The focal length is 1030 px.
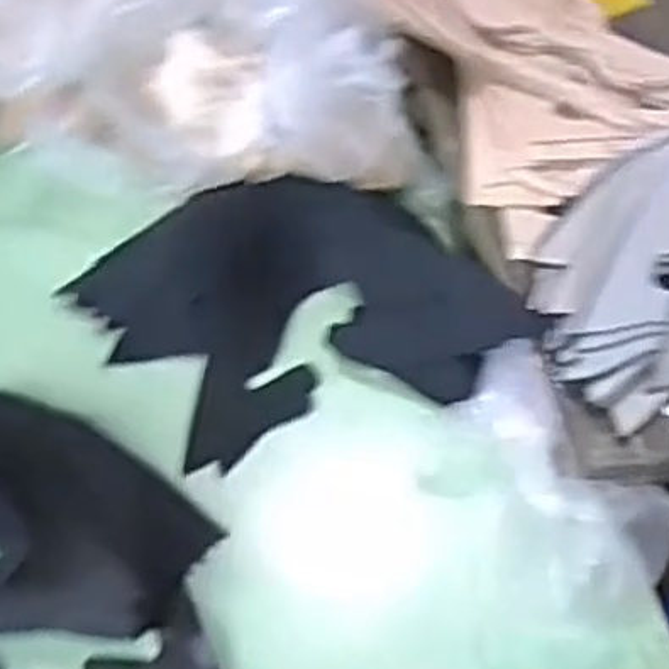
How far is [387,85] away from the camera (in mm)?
619

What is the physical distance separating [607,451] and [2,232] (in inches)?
17.02

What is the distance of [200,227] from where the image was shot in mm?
703

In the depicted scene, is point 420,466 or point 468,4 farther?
point 468,4

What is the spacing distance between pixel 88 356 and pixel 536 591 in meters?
0.317

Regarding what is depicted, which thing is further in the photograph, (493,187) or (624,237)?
(493,187)

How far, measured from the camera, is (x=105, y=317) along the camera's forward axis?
0.678 meters

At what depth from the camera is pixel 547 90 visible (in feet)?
2.351

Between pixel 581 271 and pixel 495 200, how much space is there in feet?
0.325

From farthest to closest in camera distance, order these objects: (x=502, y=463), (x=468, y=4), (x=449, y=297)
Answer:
(x=468, y=4), (x=449, y=297), (x=502, y=463)

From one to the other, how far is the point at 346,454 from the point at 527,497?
0.368ft

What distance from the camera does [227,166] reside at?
2.323 feet

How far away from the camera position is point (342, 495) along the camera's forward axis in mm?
620

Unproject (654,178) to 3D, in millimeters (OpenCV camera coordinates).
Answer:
(194, -94, 634)

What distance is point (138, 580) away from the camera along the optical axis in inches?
22.51

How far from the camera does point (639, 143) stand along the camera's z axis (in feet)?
2.270

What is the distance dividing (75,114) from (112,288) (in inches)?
4.84

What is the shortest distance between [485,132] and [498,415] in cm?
20.3

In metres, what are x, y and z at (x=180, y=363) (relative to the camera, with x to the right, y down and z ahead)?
(-0.100, 0.019, 0.670)

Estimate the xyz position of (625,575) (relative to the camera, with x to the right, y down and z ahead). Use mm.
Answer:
(163, 135, 580)

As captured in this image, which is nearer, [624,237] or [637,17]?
[624,237]

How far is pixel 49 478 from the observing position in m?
0.597

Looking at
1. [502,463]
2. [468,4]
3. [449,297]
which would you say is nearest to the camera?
[502,463]
